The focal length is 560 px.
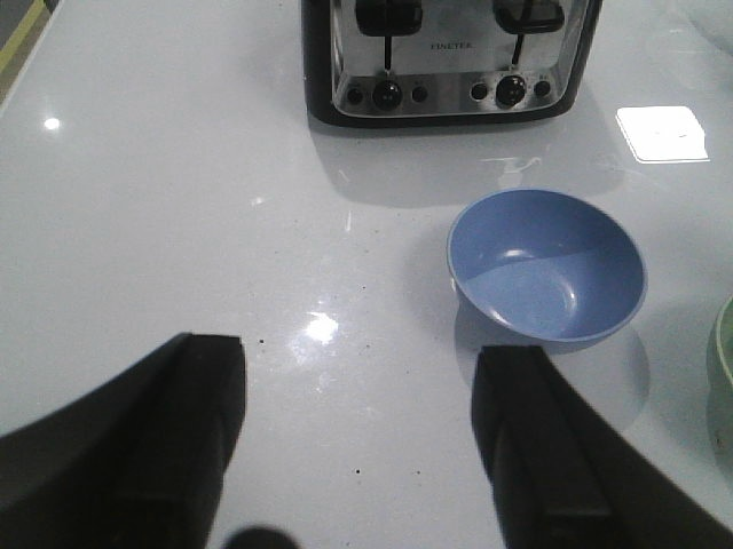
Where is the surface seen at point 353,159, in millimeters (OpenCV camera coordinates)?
(-13, -85, 535)

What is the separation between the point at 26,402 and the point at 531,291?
14.56 inches

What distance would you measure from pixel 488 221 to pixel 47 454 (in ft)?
1.287

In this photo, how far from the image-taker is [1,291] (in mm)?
442

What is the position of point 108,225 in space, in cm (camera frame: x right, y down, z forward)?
(-22.2, -2.0, 48.4)

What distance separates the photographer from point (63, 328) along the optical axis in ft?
1.380

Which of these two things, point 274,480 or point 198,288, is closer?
point 274,480

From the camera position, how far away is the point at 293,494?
0.347m

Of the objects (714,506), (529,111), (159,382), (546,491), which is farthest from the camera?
(529,111)

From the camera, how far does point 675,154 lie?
53.5 centimetres

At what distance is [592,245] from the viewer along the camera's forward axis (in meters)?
0.428

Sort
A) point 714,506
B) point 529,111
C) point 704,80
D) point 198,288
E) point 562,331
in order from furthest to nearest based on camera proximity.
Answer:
point 704,80
point 529,111
point 198,288
point 562,331
point 714,506

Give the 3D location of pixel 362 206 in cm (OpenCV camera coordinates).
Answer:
(-0.4, -3.8, 49.7)

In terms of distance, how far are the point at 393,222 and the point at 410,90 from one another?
12.8 cm

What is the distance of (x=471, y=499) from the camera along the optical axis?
34.4 cm

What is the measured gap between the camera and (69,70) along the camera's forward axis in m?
0.629

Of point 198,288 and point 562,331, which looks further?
point 198,288

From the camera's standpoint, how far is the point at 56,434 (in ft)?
0.249

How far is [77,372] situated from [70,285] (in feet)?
0.264

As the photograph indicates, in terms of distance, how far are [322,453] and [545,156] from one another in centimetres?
34.4

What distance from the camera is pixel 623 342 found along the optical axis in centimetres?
41.2

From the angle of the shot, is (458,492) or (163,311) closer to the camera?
(458,492)

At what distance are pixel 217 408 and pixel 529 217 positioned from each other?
1.264ft
